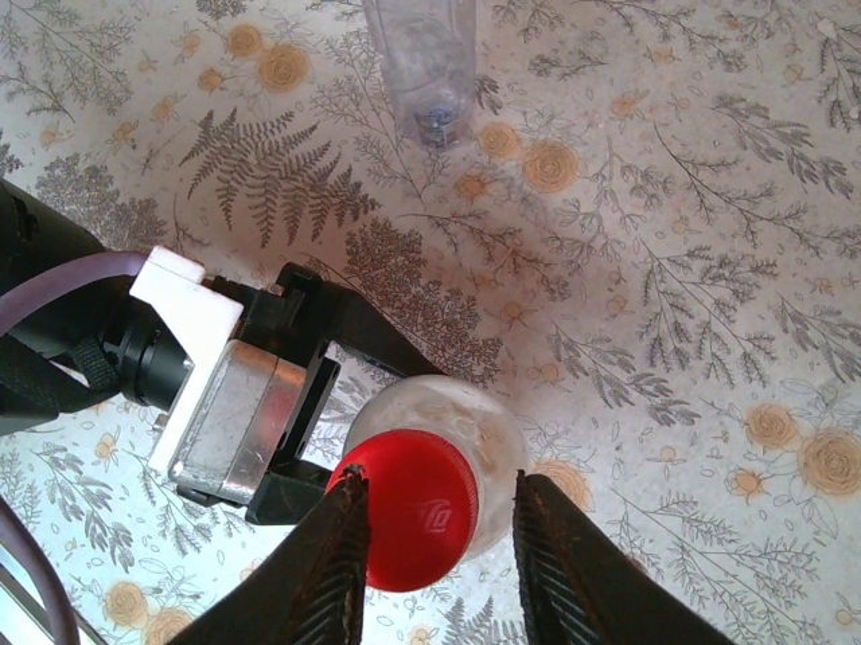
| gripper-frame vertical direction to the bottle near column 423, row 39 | up |
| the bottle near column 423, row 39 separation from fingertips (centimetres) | 24.0 |
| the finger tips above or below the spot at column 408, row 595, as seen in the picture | above |
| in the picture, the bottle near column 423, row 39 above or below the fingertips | above |
